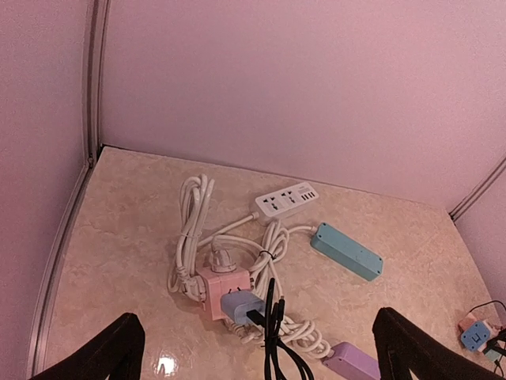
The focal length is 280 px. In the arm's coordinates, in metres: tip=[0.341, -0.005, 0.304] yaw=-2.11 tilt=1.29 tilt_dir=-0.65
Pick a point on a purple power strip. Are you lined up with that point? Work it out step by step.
Purple power strip: pixel (349, 362)
Going straight down, the gripper lands: below the picture
Offset right in the picture ≈ 0.232 m
Offset up in the picture ≈ 0.041 m
Picture right, in the arm's axes = (cos(yaw), sin(yaw)) = (cos(-2.11), sin(-2.11)) = (-0.513, -0.858)
Picture up, in the arm's axes = (-sin(yaw), cos(yaw)) = (0.858, -0.513)
Move = offset right × picture right + offset up × picture up = 0.232 × (-0.513, -0.858) + 0.041 × (0.858, -0.513) = (-0.084, -0.220) m
Goal = tip + move = (0.341, -0.005) + (-0.084, -0.220) = (0.257, -0.225) m
Distance to move = √((-0.084)² + (-0.220)²) = 0.235 m
Lined up (within 0.02 m)? 0.235 ≥ 0.02, so no
